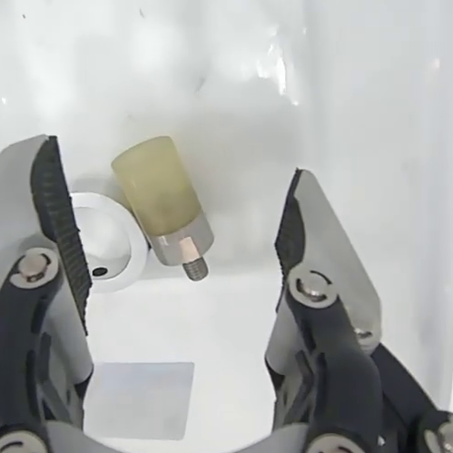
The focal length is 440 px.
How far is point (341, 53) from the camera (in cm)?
15.2
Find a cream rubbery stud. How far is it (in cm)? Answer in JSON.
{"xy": [156, 204], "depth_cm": 16.9}
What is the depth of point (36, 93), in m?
0.173
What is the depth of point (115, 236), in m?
0.196
